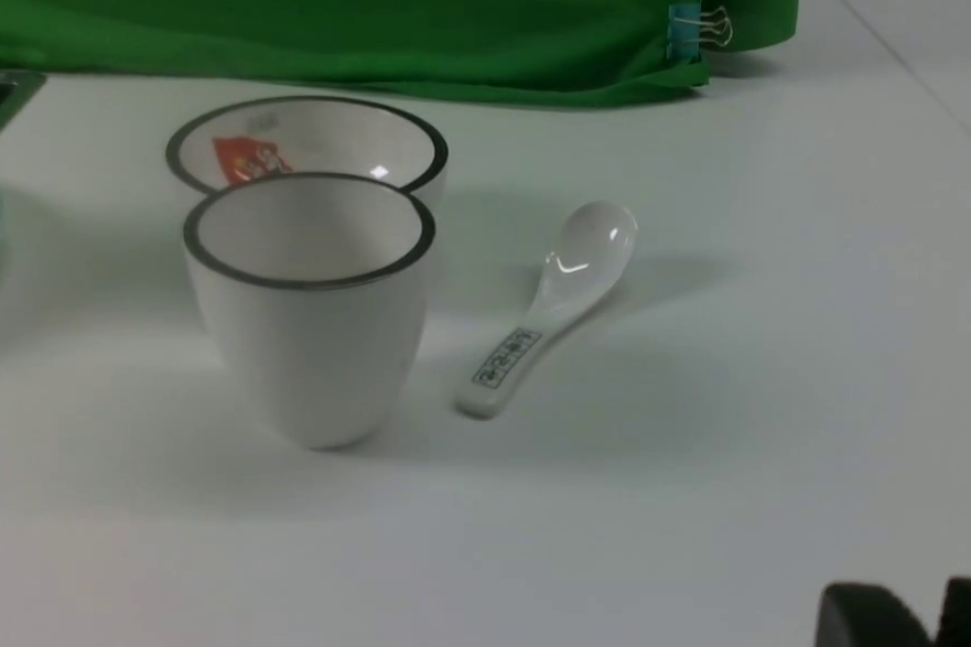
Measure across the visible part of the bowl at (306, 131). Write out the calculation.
Physical size ≈ 11.5 cm
Edges: (172, 137), (447, 156)
Apparent size = √((447 − 172)² + (156 − 137)²) = 276 px
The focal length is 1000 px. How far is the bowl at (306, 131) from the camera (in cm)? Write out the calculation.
Distance = focal length × physical size / apparent size = 1000 × 11.5 / 276 = 41.7 cm
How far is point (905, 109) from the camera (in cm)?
66.0
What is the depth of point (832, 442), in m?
0.374
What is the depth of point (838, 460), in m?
0.366
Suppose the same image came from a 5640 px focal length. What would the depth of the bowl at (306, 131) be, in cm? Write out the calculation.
Distance = focal length × physical size / apparent size = 5640 × 11.5 / 276 = 235.0 cm
